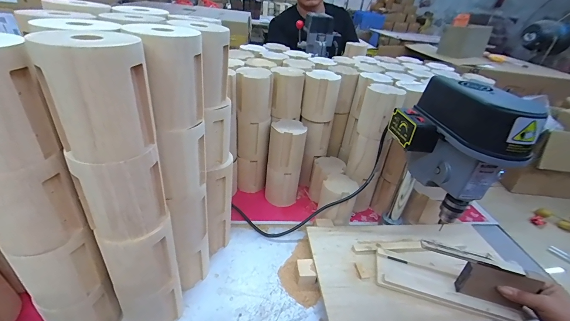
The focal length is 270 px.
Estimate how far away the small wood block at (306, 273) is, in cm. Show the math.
Edge pixels: (306, 259), (306, 285)
Physical size ≈ 4.8 cm
Size in the image = 285 − 259 = 26 px
Distance from the camera = focal length × physical size ÷ size in the image = 270 × 4.8 ÷ 26 = 49.8 cm
